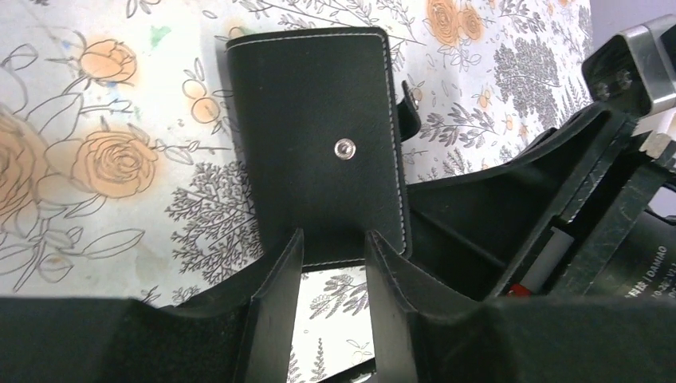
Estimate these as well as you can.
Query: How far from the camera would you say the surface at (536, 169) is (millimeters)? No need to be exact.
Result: The surface at (536, 169) sits 147 millimeters from the camera.
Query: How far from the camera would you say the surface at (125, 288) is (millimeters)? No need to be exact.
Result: The surface at (125, 288) sits 131 millimeters from the camera.
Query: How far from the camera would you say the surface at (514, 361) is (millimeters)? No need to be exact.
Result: The surface at (514, 361) sits 33 millimeters from the camera.
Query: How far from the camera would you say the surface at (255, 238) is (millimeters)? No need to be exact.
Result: The surface at (255, 238) sits 165 millimeters from the camera.
